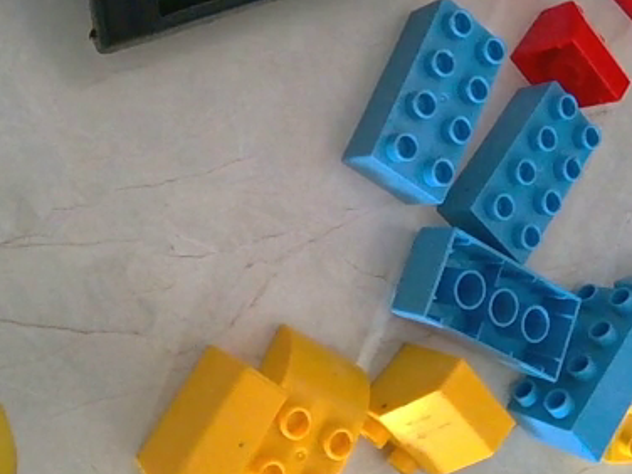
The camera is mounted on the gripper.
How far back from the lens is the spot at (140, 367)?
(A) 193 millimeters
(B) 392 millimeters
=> (A)
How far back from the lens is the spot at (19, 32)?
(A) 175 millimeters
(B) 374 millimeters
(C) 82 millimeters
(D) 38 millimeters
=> (A)
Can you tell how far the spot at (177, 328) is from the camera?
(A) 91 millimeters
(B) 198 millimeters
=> (B)
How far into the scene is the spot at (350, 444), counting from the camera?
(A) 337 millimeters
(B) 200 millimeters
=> (B)
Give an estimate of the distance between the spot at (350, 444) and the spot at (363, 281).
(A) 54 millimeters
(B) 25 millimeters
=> (A)
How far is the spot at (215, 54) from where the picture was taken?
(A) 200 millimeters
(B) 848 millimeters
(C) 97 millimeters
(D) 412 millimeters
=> (A)
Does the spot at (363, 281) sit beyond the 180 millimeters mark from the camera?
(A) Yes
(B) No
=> (A)
